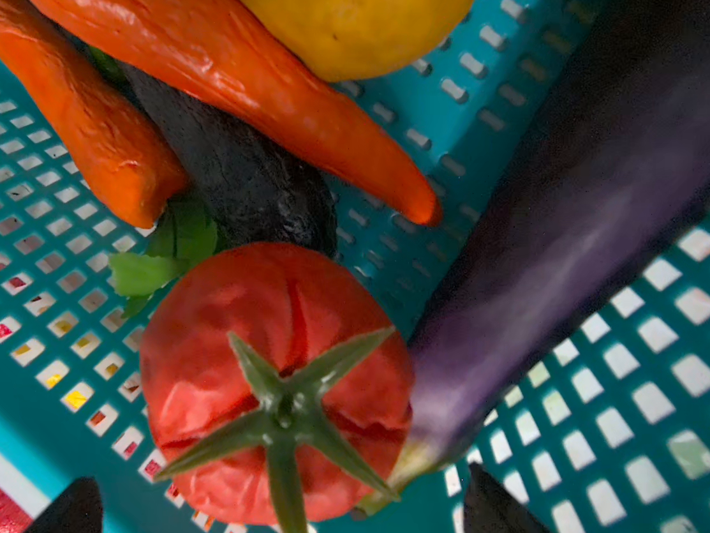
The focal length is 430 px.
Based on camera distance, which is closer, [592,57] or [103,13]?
[103,13]

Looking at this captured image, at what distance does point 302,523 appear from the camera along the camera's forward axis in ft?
0.323

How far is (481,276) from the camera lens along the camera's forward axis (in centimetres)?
13.4

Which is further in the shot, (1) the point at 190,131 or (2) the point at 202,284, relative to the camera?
(1) the point at 190,131

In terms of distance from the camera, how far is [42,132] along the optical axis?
17.1cm

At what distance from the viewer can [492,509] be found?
0.089 meters

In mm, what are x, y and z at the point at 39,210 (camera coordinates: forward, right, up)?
(151, -126, 20)

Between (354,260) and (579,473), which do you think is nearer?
(579,473)

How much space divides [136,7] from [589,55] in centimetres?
11.9

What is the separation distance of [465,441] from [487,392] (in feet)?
0.062

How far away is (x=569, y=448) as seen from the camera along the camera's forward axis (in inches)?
5.18

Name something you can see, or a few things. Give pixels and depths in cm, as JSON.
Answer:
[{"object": "eggplant", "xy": [613, 195], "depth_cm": 11.8}, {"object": "tomato", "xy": [275, 380], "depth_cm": 9.9}]

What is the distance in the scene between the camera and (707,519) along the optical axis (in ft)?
0.332

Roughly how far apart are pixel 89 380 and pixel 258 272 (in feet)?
0.250

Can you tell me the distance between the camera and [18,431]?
10.9 cm

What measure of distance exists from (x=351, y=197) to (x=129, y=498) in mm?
123

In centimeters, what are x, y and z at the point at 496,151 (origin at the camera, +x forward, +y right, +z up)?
(16.2, 4.7, 3.8)

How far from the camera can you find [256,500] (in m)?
0.106
